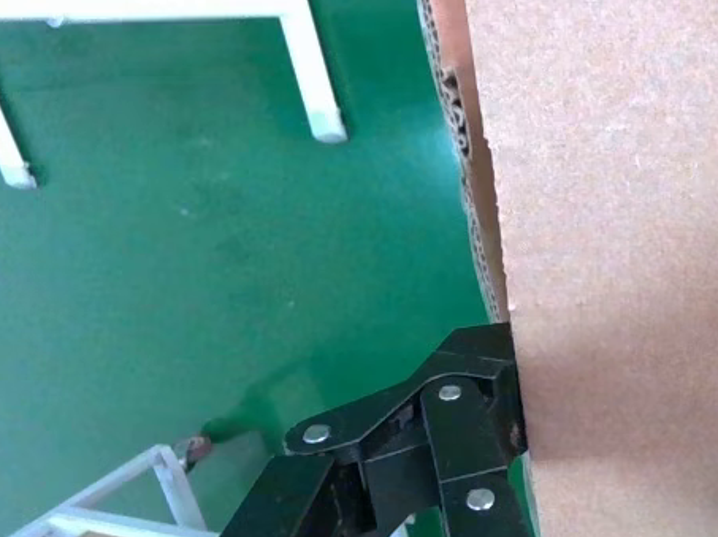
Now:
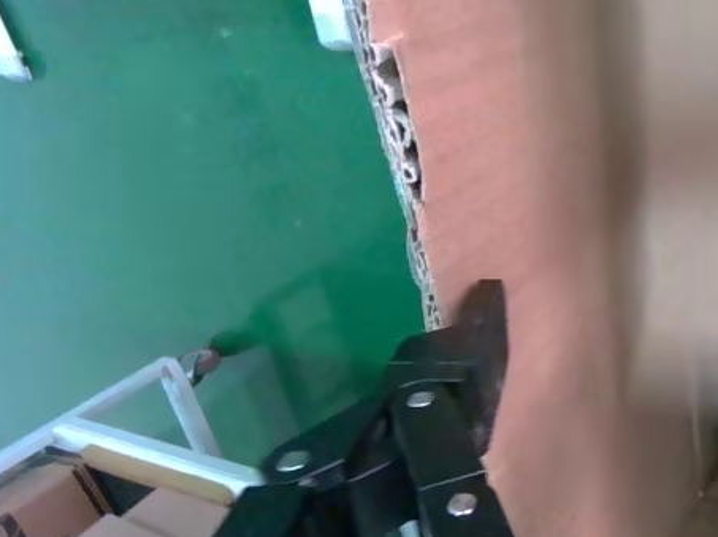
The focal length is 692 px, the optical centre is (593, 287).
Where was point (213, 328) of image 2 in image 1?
[204, 416]
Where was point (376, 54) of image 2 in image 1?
[443, 73]
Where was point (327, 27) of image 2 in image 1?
[320, 122]
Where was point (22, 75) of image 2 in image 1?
[28, 183]
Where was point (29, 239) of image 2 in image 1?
[21, 341]
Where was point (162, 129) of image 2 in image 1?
[161, 224]
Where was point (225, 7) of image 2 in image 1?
[226, 110]
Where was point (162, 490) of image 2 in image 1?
out of view
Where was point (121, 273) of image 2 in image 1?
[113, 367]
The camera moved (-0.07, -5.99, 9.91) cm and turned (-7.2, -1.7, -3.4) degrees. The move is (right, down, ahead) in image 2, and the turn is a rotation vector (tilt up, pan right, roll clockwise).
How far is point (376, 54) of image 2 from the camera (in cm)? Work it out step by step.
In image 1: (443, 73)
Lens distortion: small
Without the rotation = (443, 73) rotated by (7.2, 1.7, 3.4) degrees = (474, -34)
Shift in x = 474 - 376 = 98 px
Pixels from centre = 474 - 593 = -119 px
Depth = (focal length · move right - pixels from centre · move ahead) / shift = (692 · (-0.07) - (-119) · 9.91) / 98 = (-48.44 - (-1179.29)) / 98 = 1130.85 / 98 = 11.5 cm
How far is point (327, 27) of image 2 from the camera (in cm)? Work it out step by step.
In image 1: (320, 122)
Lens distortion: small
Without the rotation = (320, 122) rotated by (7.2, 1.7, 3.4) degrees = (346, 13)
Shift in x = 346 - 327 = 19 px
Pixels from centre = 346 - 593 = -247 px
Depth = (focal length · move right - pixels from centre · move ahead) / shift = (692 · (-0.07) - (-247) · 9.91) / 19 = (-48.44 - (-2447.77)) / 19 = 2399.33 / 19 = 126.3 cm
